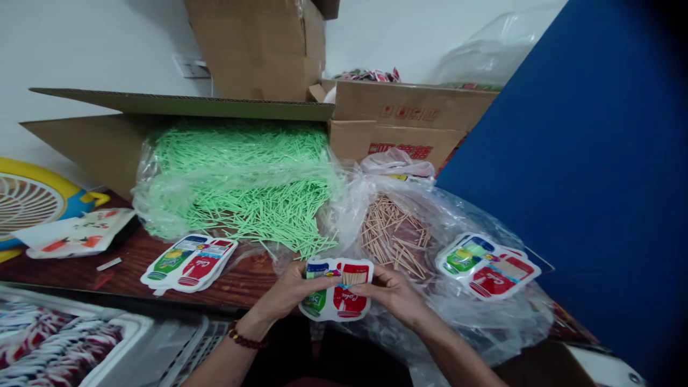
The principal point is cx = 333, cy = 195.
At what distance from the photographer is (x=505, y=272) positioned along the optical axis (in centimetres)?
33.9

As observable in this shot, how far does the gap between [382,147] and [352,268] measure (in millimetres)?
587

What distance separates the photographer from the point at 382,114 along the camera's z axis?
1.798ft

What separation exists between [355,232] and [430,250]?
20.2 centimetres

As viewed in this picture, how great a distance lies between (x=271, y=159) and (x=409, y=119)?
0.481 meters

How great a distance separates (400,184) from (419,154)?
1.004 feet

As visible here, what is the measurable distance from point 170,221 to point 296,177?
12.86 inches

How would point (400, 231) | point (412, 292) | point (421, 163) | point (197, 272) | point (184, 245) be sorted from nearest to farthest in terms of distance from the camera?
point (412, 292)
point (197, 272)
point (184, 245)
point (400, 231)
point (421, 163)

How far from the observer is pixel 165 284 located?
32.2 cm

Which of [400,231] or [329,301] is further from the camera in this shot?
[400,231]

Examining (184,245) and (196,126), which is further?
(196,126)

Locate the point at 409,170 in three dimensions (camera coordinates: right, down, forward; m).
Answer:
(0.242, -0.103, 0.535)

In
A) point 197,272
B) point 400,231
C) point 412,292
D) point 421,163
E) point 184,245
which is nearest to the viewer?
point 412,292

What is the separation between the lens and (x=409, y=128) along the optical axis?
1.929 feet

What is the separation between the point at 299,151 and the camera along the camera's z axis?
1.793 ft

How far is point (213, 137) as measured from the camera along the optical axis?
19.94 inches

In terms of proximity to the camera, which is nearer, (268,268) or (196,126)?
(268,268)

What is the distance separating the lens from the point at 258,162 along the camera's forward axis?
503 millimetres

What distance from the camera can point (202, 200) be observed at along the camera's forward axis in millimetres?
479

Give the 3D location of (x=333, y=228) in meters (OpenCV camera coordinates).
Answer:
(0.001, 0.120, 0.454)

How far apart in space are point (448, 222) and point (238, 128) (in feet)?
2.379

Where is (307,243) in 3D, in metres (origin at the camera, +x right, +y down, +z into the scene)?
(-0.064, 0.160, 0.420)

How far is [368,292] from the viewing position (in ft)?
0.805
